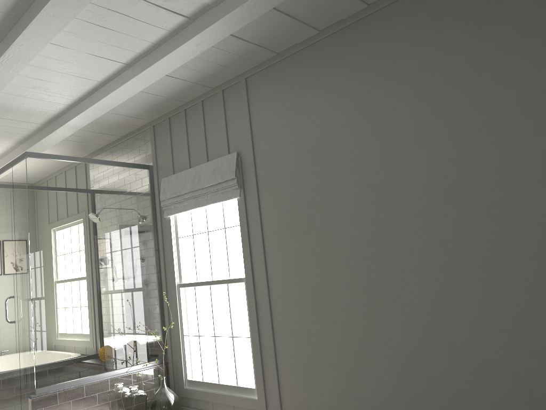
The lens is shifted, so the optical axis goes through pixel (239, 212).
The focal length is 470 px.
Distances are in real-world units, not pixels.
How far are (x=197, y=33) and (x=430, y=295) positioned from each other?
2081mm

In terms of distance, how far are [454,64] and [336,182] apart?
38.5 inches

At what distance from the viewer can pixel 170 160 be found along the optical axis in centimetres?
441

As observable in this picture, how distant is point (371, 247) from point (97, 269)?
94.0 inches

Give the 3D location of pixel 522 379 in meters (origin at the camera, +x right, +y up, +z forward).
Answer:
(1.40, -0.83, 2.33)

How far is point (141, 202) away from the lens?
4.53m

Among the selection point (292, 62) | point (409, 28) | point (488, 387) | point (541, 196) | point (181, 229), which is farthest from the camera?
point (181, 229)

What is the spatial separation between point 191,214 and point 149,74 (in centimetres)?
135

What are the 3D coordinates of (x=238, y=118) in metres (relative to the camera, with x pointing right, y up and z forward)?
(-0.01, 0.75, 3.80)

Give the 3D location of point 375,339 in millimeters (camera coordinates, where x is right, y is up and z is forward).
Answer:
(830, -780, 2899)

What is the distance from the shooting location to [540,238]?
2.29 metres

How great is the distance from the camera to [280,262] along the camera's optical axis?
345 cm

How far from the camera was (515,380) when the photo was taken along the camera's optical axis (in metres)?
2.35

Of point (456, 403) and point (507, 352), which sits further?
point (456, 403)

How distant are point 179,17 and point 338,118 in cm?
119

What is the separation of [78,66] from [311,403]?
287cm

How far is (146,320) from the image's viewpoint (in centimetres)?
436

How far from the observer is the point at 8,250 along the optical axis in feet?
13.3

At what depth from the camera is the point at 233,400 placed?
375 cm

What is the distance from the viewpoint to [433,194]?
8.73ft

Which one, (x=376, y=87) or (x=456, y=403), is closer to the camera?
(x=456, y=403)

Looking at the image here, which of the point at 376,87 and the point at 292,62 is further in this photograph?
the point at 292,62

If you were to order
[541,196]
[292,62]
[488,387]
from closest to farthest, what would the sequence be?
[541,196], [488,387], [292,62]
